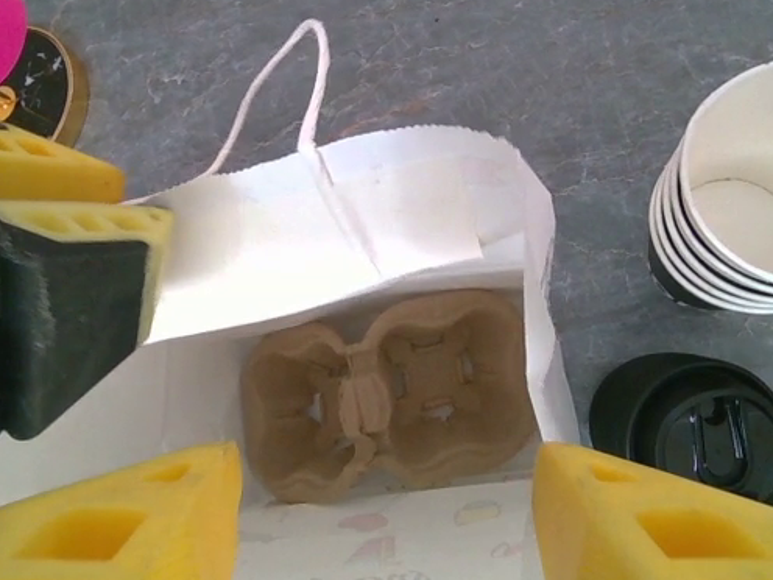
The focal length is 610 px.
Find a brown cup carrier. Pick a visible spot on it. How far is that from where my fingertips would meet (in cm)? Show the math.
Where the fingertips would meet: at (389, 472), depth ≈ 9.3 cm
Brown cup carrier: at (388, 389), depth ≈ 37.8 cm
Ahead = object depth - fingertip depth = 37.8 - 9.3 = 28.5 cm
Right of the fingertips ≈ 0.1 cm
Down from the fingertips ≈ 5.5 cm
Total distance = √(ahead² + right² + down²) = √(28.5² + 0.1² + 5.5²) = 29.0 cm
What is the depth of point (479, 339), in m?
0.390
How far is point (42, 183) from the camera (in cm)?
17.6
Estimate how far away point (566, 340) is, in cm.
39.4
